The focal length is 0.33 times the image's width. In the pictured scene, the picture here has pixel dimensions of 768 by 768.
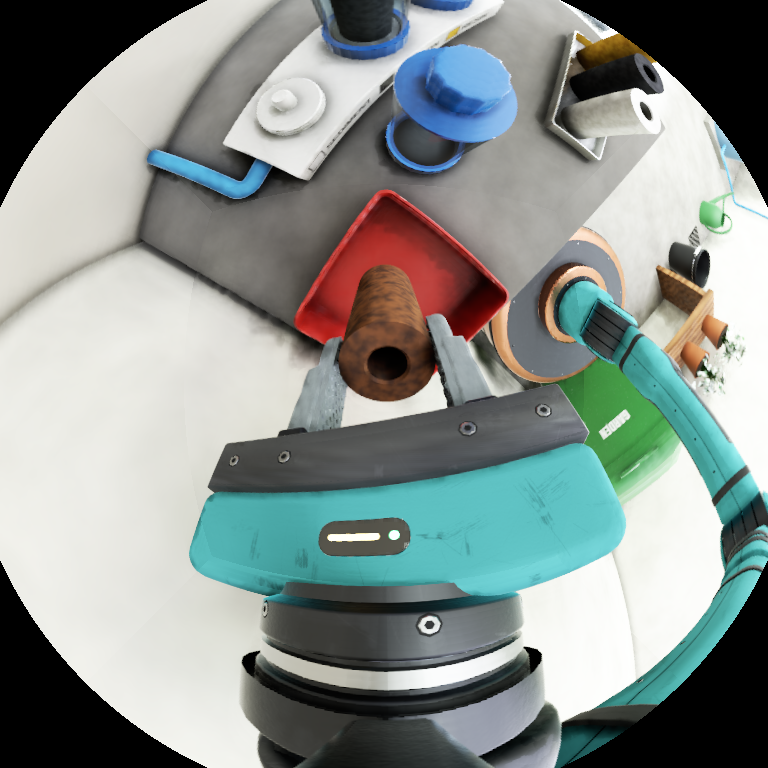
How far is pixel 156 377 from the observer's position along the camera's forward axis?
16.8 centimetres

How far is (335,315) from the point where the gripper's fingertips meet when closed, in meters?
0.191

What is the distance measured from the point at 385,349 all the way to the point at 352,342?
4.5 centimetres

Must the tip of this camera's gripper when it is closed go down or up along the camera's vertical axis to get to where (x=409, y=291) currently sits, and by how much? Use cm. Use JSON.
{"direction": "up", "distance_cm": 3.7}

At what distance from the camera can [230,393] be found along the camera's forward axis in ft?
0.718

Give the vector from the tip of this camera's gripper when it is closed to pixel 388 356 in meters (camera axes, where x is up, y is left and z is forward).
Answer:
(-0.009, -0.001, 0.005)

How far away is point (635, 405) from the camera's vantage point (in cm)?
65.7

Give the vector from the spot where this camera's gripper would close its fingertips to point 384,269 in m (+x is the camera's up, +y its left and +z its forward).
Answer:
(0.068, 0.001, 0.045)

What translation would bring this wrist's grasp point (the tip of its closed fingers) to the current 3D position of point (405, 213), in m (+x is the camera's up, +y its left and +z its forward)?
(0.163, -0.022, 0.088)

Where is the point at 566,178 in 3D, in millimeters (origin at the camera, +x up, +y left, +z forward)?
(261, -232, 187)

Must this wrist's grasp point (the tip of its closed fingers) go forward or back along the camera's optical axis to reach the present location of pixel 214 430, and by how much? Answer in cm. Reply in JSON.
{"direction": "forward", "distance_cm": 3.4}

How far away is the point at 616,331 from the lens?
1.350 ft

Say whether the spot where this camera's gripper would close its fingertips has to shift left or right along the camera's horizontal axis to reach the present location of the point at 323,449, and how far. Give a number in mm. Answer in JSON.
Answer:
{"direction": "left", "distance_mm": 18}

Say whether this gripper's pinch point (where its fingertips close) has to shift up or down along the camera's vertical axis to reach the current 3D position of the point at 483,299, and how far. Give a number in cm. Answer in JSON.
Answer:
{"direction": "up", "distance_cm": 7.4}

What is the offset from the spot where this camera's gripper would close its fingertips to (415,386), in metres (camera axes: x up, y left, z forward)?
(-0.028, -0.016, -0.012)

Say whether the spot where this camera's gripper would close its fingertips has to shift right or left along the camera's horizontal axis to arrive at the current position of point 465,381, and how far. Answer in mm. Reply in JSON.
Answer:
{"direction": "right", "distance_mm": 28}

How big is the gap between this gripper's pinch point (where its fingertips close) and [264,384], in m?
0.170

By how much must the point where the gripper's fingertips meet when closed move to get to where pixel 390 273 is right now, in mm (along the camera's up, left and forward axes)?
(60, -4, 35)

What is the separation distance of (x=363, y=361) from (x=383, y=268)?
0.111 meters

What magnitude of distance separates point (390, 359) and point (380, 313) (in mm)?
37
